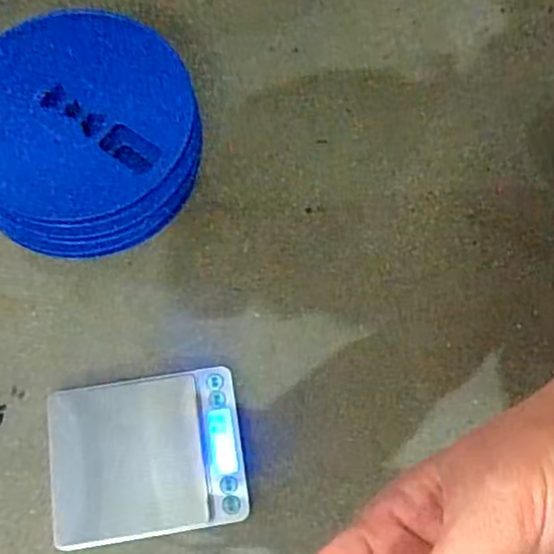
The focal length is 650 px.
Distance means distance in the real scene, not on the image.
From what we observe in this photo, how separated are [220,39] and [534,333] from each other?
0.348m

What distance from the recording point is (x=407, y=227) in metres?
0.504

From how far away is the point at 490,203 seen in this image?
509 mm

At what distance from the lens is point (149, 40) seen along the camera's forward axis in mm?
519

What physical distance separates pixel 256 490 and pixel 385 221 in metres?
0.222

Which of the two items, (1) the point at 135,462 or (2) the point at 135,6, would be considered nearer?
(1) the point at 135,462

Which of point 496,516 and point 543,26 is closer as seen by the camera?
point 496,516

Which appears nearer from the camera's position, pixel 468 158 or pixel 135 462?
pixel 135 462

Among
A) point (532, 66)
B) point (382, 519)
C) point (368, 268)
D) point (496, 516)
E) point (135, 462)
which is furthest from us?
point (532, 66)

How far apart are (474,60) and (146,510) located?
437 mm

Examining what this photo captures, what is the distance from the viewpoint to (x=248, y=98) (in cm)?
54.0

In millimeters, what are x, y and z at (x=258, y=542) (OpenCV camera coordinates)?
(-12, 176, 423)

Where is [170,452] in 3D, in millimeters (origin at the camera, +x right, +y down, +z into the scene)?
(-71, 118, 434)

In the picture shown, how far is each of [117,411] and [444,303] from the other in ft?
0.808

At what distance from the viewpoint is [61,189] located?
1.622 ft

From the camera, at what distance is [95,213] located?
49.4 centimetres

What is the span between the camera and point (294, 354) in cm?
46.9

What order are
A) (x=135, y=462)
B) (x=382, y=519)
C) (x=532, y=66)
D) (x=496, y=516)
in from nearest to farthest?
(x=496, y=516) → (x=382, y=519) → (x=135, y=462) → (x=532, y=66)

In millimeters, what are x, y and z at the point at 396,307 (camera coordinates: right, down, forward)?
(88, 22, 480)

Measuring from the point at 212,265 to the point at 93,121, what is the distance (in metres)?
0.138

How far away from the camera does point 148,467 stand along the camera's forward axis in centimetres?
43.0

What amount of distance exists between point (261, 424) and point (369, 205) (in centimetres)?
18.8

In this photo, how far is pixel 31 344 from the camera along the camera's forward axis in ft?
1.553
